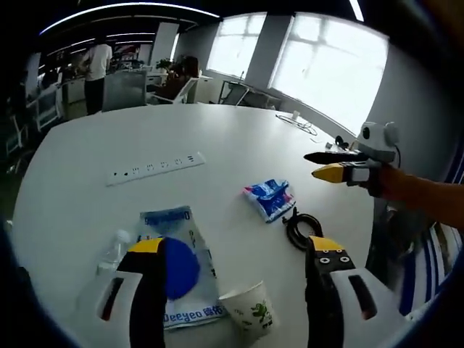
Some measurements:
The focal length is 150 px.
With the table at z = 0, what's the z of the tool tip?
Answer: around 15.6 cm
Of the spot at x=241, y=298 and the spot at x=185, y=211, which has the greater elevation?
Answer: the spot at x=241, y=298
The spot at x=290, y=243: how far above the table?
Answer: around 0.0 cm
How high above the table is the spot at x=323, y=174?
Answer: around 18.1 cm
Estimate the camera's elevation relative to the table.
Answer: around 26.8 cm
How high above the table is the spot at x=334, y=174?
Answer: around 19.0 cm
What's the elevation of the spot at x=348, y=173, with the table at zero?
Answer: around 20.3 cm
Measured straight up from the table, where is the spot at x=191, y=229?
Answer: around 1.7 cm
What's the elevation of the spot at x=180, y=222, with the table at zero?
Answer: around 2.0 cm
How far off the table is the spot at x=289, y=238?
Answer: around 0.0 cm
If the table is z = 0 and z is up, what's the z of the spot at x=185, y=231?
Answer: around 1.5 cm
